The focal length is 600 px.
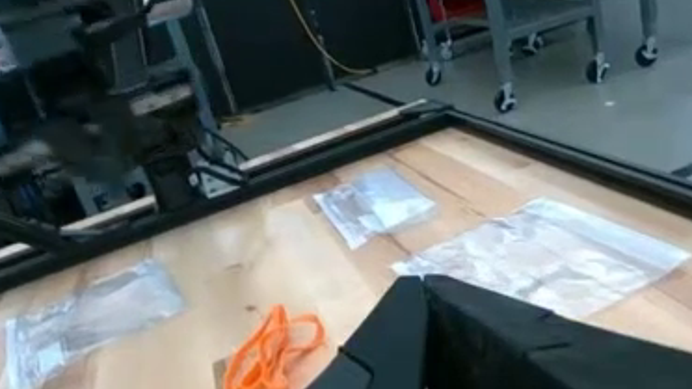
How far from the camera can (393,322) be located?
0.09m

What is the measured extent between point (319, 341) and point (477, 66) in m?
4.01

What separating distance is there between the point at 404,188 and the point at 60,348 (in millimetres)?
362

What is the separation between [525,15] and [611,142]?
123.4 cm

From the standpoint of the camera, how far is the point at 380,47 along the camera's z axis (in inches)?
180.94

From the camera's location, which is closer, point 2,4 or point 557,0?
point 2,4

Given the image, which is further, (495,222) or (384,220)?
(384,220)

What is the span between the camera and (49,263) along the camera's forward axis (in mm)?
715

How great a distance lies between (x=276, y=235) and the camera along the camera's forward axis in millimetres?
633

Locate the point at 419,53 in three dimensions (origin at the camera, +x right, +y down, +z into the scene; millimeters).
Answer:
(571, -1097, 4672)

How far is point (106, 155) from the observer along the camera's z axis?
481 millimetres

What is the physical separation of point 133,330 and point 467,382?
1.619ft

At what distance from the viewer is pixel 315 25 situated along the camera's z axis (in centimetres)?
438.3

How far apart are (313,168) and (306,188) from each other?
0.04m

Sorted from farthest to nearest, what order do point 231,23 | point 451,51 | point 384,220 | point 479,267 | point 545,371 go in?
point 451,51 → point 231,23 → point 384,220 → point 479,267 → point 545,371

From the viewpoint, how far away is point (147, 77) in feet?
1.66

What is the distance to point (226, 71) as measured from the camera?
169.50 inches

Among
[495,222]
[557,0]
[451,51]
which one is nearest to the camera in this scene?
[495,222]

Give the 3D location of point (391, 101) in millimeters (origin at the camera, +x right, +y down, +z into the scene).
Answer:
(296, -603, 3911)

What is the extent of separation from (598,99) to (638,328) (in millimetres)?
2875

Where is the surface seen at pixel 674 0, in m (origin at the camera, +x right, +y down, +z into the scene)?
(2.114, -1.247, 3.807)

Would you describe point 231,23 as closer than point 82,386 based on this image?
No

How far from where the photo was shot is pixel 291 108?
4.27 m
